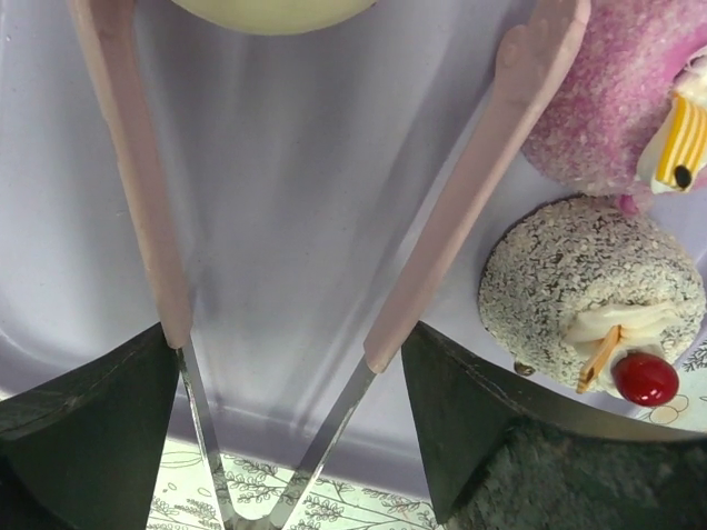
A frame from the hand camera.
- Which direction, right or left, would you tug the cream doughnut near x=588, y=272 to get it nearer the middle of the image?
- Left.
- Which half of a non-mirrored copy of this photo contains the cream doughnut, left or right?
- Right.
